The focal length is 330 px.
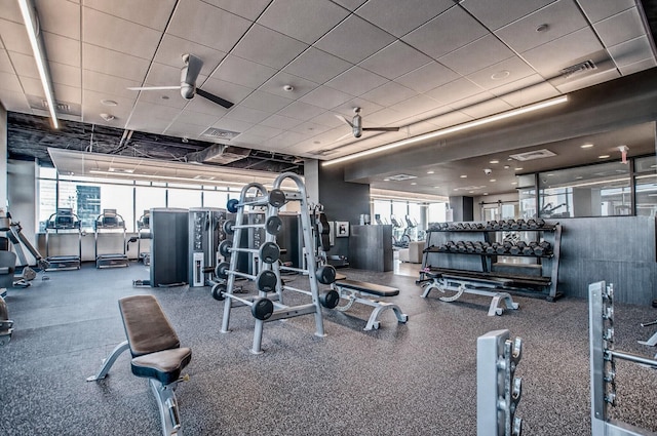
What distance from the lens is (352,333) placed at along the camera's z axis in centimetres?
339

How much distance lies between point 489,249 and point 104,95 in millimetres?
6308

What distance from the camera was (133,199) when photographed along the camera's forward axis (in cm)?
1148

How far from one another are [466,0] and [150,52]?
319cm

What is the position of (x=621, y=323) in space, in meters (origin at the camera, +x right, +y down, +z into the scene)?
(3.21, 1.16, 3.64)

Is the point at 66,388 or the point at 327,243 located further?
the point at 327,243

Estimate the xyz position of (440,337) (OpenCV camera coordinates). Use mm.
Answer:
(1109, 1175, 3281)

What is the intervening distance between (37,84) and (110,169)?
233 inches

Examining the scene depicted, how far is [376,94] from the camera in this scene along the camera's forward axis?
4.81m

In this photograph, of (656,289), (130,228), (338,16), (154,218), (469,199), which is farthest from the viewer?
(469,199)

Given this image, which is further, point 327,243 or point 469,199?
point 469,199

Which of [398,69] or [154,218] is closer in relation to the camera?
[398,69]

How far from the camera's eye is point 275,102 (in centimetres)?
504

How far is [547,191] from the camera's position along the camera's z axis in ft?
25.8

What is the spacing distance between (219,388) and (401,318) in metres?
2.21

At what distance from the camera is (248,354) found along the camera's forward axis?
289 cm

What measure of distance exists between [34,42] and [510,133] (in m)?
6.48

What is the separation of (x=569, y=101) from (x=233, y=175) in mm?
8852

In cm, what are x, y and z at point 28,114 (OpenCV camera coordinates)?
(-496, -171, 550)

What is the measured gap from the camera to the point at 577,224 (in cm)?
515

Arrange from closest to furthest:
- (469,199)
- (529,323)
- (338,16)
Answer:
(338,16) → (529,323) → (469,199)

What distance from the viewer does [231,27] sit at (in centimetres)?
318

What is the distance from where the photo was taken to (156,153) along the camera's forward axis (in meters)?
8.12
